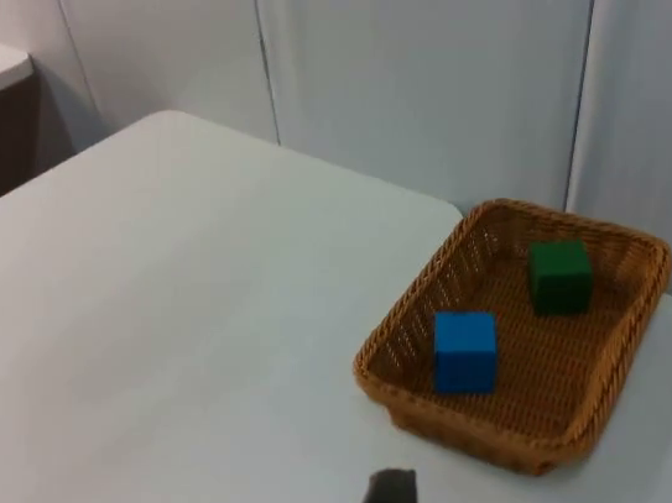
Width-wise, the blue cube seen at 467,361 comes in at 50 millimeters.
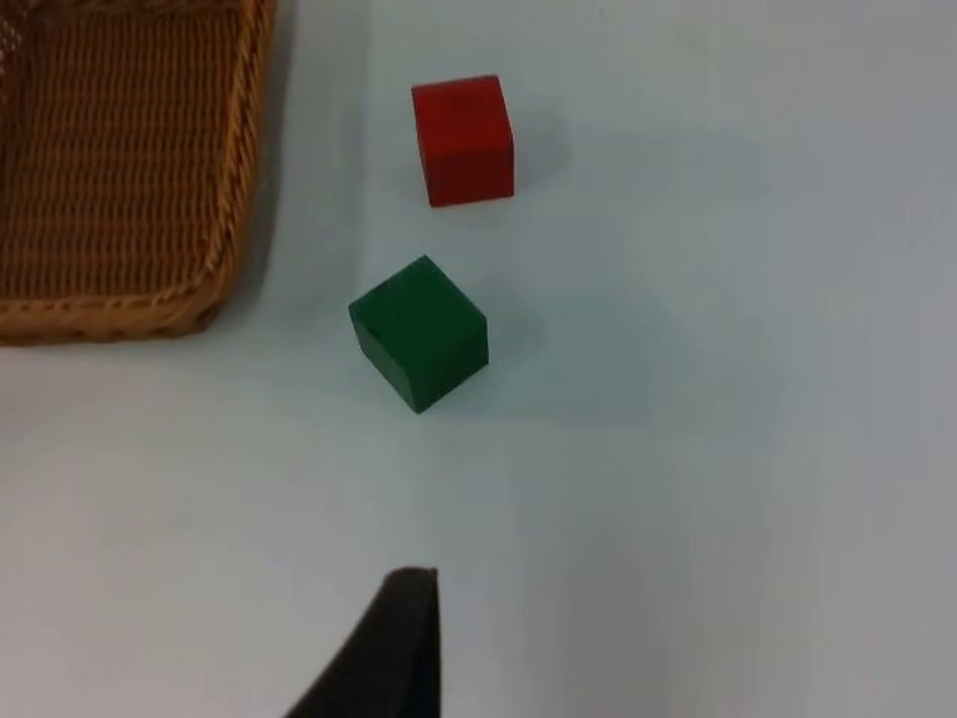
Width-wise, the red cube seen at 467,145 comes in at 51 millimeters.
